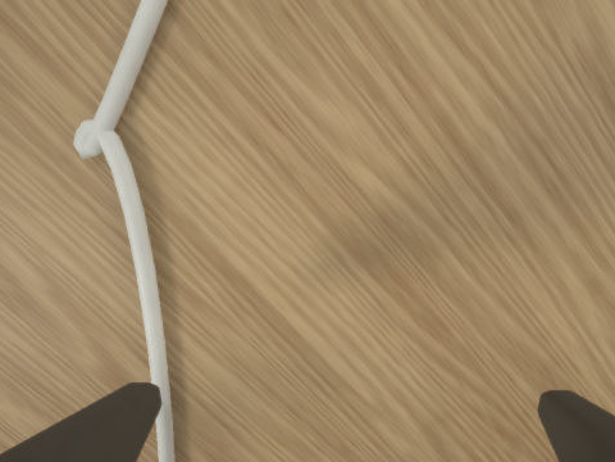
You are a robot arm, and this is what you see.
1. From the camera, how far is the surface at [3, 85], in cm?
about 10.8cm
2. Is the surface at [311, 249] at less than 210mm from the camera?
yes
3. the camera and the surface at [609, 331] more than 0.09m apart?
yes
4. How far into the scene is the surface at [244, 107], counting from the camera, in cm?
about 10.5cm
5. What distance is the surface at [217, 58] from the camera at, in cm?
about 10.2cm
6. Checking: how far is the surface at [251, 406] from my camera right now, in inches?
about 5.2in
